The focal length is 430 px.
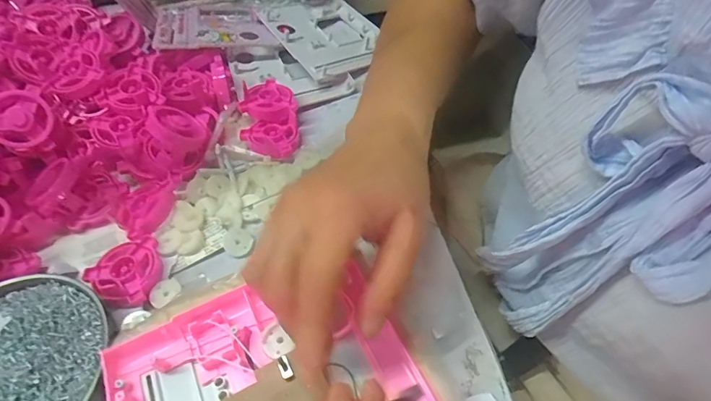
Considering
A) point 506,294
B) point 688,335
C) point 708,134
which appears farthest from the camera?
point 506,294

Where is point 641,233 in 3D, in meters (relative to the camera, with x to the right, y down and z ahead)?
(0.128, 0.015, 0.192)

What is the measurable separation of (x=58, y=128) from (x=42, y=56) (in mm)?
75

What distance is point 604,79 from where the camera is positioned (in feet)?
0.72

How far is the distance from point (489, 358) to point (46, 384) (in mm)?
295

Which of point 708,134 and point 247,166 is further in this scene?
point 247,166

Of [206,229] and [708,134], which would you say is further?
[206,229]

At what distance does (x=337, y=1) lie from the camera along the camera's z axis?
543 mm

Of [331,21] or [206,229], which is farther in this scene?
[331,21]

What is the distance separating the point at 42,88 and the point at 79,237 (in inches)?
5.33

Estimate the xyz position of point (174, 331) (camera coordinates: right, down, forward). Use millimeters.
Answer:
(-114, 82, 271)

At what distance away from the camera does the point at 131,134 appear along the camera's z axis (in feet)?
1.23

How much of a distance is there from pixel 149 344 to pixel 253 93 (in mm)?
245

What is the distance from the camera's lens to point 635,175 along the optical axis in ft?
0.64

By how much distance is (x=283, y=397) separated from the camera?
0.798 feet

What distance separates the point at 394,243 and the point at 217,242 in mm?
182

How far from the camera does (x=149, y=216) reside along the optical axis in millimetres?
348

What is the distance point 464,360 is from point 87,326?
26.3 cm

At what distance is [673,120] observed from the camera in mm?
173

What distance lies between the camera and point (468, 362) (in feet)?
0.94

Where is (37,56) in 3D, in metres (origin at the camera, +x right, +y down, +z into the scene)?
(-0.286, -0.130, 0.389)

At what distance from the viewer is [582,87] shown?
9.06 inches

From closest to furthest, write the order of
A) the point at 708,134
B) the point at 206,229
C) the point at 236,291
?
the point at 708,134
the point at 236,291
the point at 206,229
